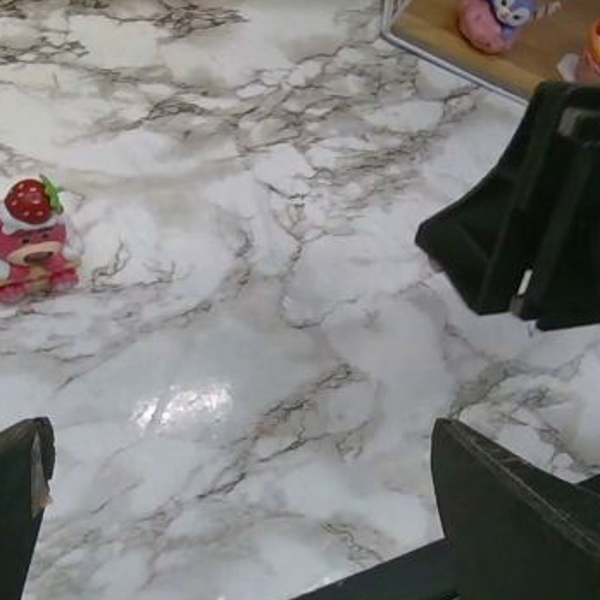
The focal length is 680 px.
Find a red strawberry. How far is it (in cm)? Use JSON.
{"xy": [28, 204], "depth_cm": 30.5}
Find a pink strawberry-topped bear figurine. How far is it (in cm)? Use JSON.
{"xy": [28, 247], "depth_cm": 32.4}
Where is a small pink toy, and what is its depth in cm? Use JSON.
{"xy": [495, 11], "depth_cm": 51.1}
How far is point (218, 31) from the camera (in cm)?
46.5
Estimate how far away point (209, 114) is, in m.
0.442
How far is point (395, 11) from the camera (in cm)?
51.8
